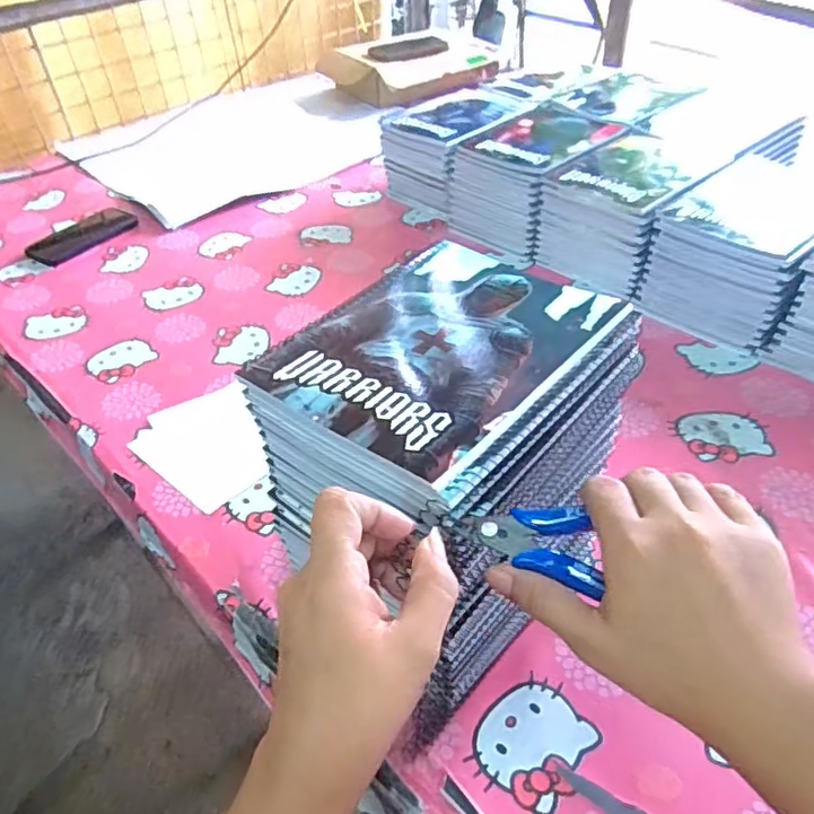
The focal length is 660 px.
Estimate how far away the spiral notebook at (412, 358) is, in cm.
39.5
